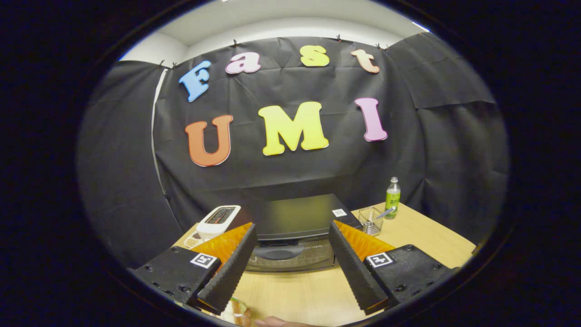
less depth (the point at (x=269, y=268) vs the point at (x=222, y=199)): point at (x=269, y=268)
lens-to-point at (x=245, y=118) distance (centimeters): 72.8
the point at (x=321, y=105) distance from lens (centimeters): 75.7
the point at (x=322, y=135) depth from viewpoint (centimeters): 75.5
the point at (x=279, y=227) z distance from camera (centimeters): 32.1
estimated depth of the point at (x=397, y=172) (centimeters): 78.6
